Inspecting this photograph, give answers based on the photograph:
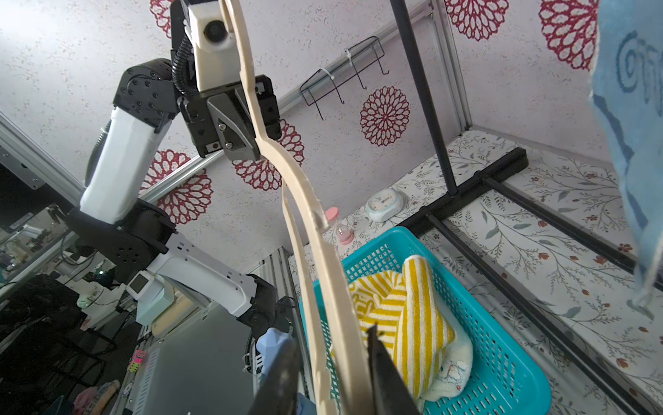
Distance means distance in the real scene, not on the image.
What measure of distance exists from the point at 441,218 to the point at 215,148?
0.548m

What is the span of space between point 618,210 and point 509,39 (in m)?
0.407

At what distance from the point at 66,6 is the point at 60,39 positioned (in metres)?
0.063

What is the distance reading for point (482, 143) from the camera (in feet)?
2.648

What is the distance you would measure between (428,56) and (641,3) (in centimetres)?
66.4

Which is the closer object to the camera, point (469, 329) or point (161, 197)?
point (469, 329)

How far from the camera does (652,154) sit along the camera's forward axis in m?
0.202

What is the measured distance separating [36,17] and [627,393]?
3.668 feet

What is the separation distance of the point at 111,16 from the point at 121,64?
87 mm

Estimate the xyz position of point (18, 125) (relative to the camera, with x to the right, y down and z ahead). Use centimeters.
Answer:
(-70.0, -17.1, 61.6)

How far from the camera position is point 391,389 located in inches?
2.84

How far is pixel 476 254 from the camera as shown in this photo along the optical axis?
0.574 metres

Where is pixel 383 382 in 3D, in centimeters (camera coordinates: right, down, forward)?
(1.4, 4.3, 7.4)

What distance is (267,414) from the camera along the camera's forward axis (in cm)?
6.5

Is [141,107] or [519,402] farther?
[519,402]

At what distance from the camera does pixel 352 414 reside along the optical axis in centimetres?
7.8

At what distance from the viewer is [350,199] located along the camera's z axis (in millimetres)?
946

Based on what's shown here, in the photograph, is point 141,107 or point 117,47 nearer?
point 141,107

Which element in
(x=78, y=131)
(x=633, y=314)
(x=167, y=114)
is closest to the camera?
(x=167, y=114)

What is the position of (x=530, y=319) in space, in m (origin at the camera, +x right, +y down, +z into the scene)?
(0.304, 0.158, 0.424)

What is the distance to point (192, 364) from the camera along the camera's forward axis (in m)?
0.764

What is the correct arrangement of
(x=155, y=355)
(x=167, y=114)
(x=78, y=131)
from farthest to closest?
1. (x=155, y=355)
2. (x=78, y=131)
3. (x=167, y=114)

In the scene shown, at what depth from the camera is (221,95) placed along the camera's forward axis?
0.269m
